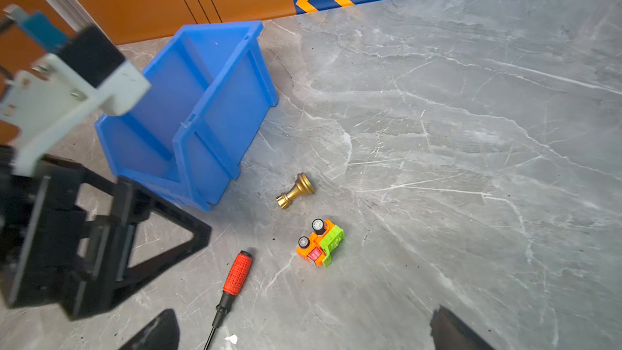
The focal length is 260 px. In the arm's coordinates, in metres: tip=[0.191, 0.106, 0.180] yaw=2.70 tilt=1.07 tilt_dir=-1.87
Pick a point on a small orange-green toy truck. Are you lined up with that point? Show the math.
Small orange-green toy truck: at (317, 245)
Spot straight below the gripper: (353, 342)
Offset right in the picture ≈ -0.026 m
Offset up in the picture ≈ 0.080 m
Picture right, in the arm's axes = (cos(yaw), sin(yaw)) = (cos(2.70), sin(2.70)) = (-0.904, 0.427)
Picture up, in the arm's axes = (-sin(yaw), cos(yaw)) = (-0.427, -0.904)
Move = offset right × picture right + offset up × picture up = -0.026 × (-0.904, 0.427) + 0.080 × (-0.427, -0.904) = (-0.011, -0.083) m
New position = tip + move = (0.191, 0.106) + (-0.011, -0.083) = (0.180, 0.023) m
Length of the move = √((-0.011)² + (-0.083)²) = 0.084 m
Lined up (within 0.02 m)? 0.084 ≥ 0.02, so no
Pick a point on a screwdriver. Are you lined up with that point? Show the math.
Screwdriver: at (243, 261)
Spot straight below the gripper: (353, 342)
Offset right in the picture ≈ -0.113 m
Offset up in the picture ≈ 0.076 m
Picture right, in the arm's axes = (cos(yaw), sin(yaw)) = (cos(2.70), sin(2.70)) = (-0.904, 0.427)
Picture up, in the arm's axes = (-sin(yaw), cos(yaw)) = (-0.427, -0.904)
Move = offset right × picture right + offset up × picture up = -0.113 × (-0.904, 0.427) + 0.076 × (-0.427, -0.904) = (0.070, -0.117) m
New position = tip + move = (0.191, 0.106) + (0.070, -0.117) = (0.261, -0.011) m
Length of the move = √(0.070² + (-0.117)²) = 0.136 m
Lined up (within 0.02 m)? 0.136 ≥ 0.02, so no
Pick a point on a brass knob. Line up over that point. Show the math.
Brass knob: at (304, 188)
Spot straight below the gripper: (353, 342)
Offset right in the picture ≈ -0.040 m
Offset up in the picture ≈ 0.150 m
Picture right, in the arm's axes = (cos(yaw), sin(yaw)) = (cos(2.70), sin(2.70)) = (-0.904, 0.427)
Picture up, in the arm's axes = (-sin(yaw), cos(yaw)) = (-0.427, -0.904)
Move = offset right × picture right + offset up × picture up = -0.040 × (-0.904, 0.427) + 0.150 × (-0.427, -0.904) = (-0.028, -0.153) m
New position = tip + move = (0.191, 0.106) + (-0.028, -0.153) = (0.163, -0.047) m
Length of the move = √((-0.028)² + (-0.153)²) = 0.156 m
Lined up to begin with (within 0.02 m)? 0.156 ≥ 0.02, so no
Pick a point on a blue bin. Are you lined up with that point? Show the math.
Blue bin: at (177, 143)
Spot straight below the gripper: (353, 342)
Offset right in the picture ≈ -0.156 m
Offset up in the picture ≈ 0.169 m
Picture right, in the arm's axes = (cos(yaw), sin(yaw)) = (cos(2.70), sin(2.70)) = (-0.904, 0.427)
Picture up, in the arm's axes = (-sin(yaw), cos(yaw)) = (-0.427, -0.904)
Move = offset right × picture right + offset up × picture up = -0.156 × (-0.904, 0.427) + 0.169 × (-0.427, -0.904) = (0.069, -0.219) m
New position = tip + move = (0.191, 0.106) + (0.069, -0.219) = (0.260, -0.113) m
Length of the move = √(0.069² + (-0.219)²) = 0.230 m
Lined up (within 0.02 m)? 0.230 ≥ 0.02, so no
